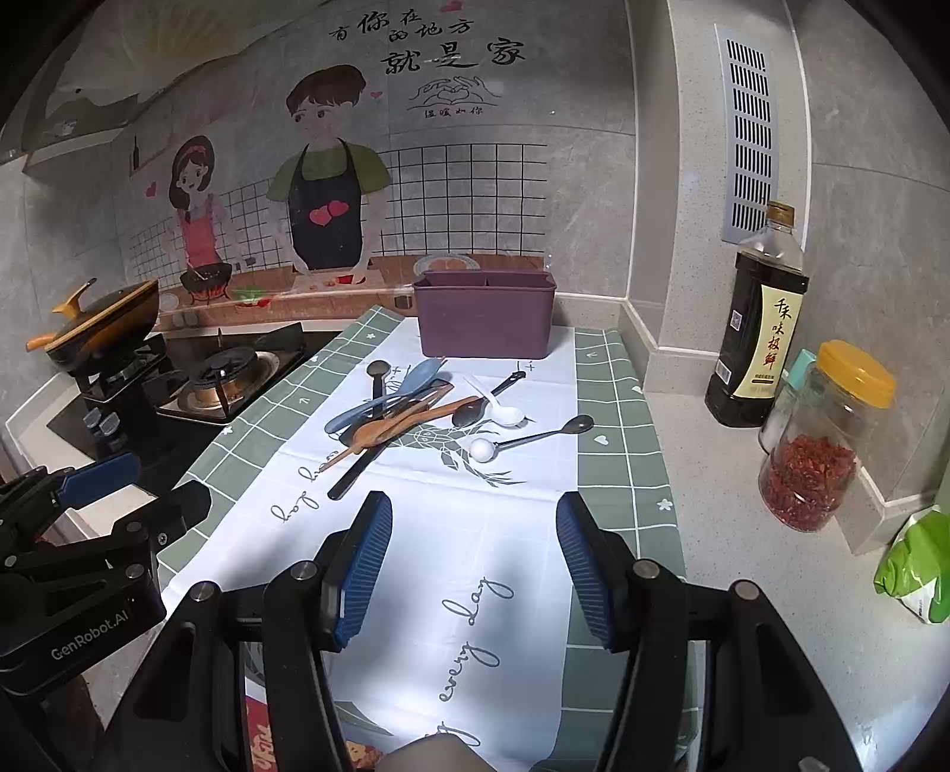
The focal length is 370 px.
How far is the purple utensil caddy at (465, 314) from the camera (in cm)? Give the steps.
True size: about 17.9 cm
Opposite edges: (418, 314), (551, 314)
Size in pixels = 551 - 418 = 133 px
Distance = focal length * true size / size in pixels = 370 * 17.9 / 133 = 49.8 cm
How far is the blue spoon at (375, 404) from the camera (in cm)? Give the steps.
True size: about 15.8 cm
Opposite edges: (330, 433), (444, 361)
Size in pixels = sqrt((444 - 330)^2 + (433 - 361)^2) = 135 px
Distance = focal length * true size / size in pixels = 370 * 15.8 / 135 = 43.3 cm
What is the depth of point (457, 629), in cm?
20.2
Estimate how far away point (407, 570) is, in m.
0.241
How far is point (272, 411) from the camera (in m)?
0.393
